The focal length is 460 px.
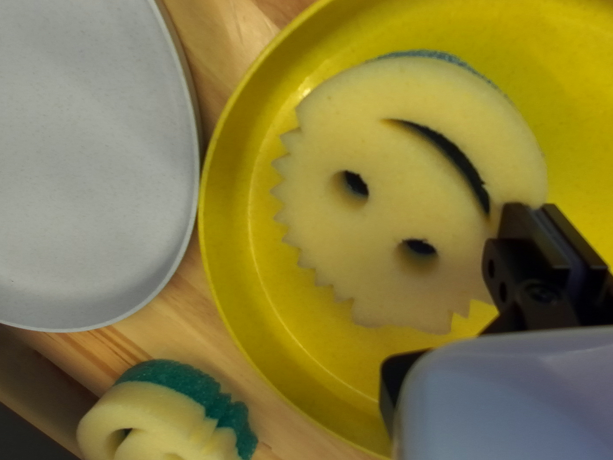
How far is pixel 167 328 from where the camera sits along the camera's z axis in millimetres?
287

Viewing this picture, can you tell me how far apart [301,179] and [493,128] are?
0.07 meters

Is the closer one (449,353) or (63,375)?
(449,353)

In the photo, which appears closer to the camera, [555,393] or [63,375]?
[555,393]

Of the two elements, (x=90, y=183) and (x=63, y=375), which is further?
(x=63, y=375)

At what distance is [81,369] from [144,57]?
8.84 inches

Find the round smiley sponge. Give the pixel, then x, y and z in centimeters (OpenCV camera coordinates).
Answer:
[381, 204], at (2.7, -0.9, 16.2)

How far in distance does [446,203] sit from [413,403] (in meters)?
0.09

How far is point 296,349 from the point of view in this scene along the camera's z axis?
25.4 cm

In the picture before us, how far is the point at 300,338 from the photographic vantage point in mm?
253

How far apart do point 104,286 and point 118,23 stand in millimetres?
148

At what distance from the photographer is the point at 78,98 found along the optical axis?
0.755ft

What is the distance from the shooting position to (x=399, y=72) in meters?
0.14

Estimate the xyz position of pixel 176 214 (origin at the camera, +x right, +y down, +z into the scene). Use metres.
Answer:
(-0.066, -0.008, 0.242)

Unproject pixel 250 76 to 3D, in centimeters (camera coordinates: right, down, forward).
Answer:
(-2.1, -5.8, 17.7)

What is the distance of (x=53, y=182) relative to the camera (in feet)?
0.84

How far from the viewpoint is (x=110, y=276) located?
27.6cm

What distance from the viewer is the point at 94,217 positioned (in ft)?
0.85
